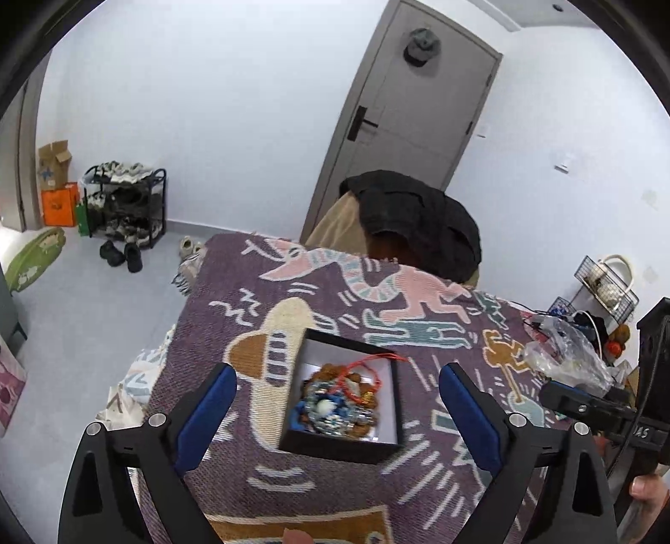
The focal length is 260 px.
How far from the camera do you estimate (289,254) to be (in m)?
0.454

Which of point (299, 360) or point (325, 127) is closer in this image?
point (299, 360)

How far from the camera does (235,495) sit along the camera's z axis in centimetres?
14.5

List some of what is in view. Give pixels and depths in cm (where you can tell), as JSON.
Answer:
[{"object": "small open black box", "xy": [334, 445], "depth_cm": 18.0}, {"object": "shoe rack", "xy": [127, 205], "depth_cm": 122.6}, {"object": "crumpled clear plastic bag", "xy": [567, 348]}, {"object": "purple patterned cloth", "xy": [419, 462], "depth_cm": 21.9}]

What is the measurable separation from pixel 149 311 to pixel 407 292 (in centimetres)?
123.8

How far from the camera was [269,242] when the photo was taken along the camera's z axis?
44.7 cm

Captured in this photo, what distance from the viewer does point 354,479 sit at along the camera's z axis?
7.52 inches

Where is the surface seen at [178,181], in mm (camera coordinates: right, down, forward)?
(-1036, -623, 1437)

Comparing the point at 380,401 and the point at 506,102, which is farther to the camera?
the point at 506,102

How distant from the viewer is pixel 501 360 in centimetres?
41.6

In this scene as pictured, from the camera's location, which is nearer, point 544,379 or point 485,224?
point 544,379

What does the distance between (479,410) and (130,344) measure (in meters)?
1.309

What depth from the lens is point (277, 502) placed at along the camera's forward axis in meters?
0.152

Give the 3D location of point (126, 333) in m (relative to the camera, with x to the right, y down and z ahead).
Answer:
(-0.990, 0.270, 0.912)

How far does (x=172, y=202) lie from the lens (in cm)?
151.1

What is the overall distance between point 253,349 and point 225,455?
13.2cm

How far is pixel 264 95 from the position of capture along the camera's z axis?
48.70 inches

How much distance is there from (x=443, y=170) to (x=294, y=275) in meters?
1.652
